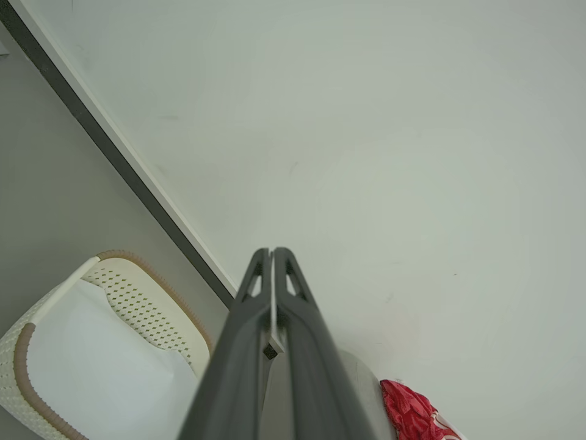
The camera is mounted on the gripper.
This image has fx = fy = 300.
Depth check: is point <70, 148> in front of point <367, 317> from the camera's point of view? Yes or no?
Yes
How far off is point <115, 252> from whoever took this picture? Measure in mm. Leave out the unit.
401
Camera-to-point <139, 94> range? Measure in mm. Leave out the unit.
579
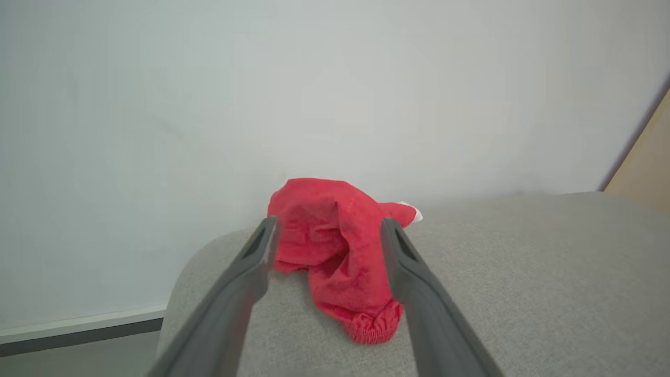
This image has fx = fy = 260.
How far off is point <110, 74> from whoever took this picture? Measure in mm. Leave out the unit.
309
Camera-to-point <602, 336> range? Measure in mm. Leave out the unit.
217
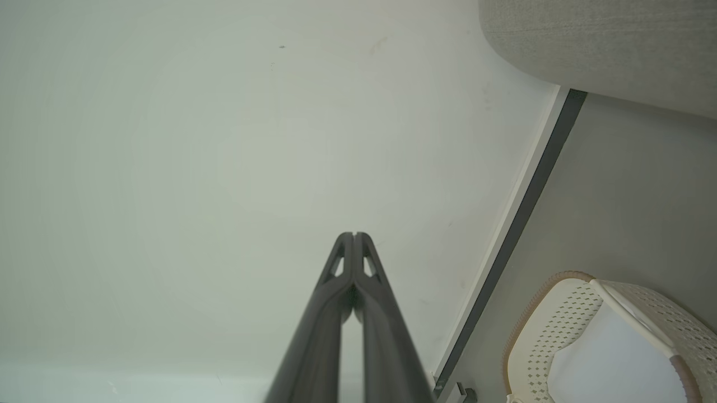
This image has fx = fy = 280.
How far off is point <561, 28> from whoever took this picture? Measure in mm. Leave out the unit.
215
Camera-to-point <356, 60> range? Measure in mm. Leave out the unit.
477
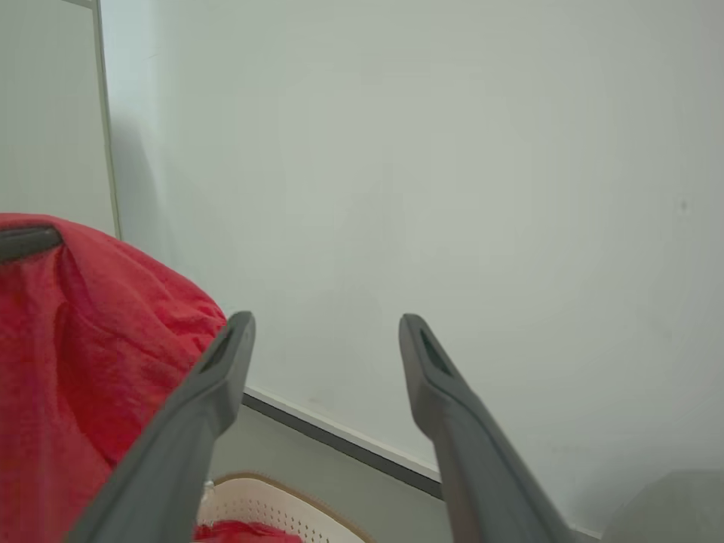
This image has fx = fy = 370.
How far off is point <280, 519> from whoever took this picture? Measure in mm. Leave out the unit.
532
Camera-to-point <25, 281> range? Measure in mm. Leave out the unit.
170
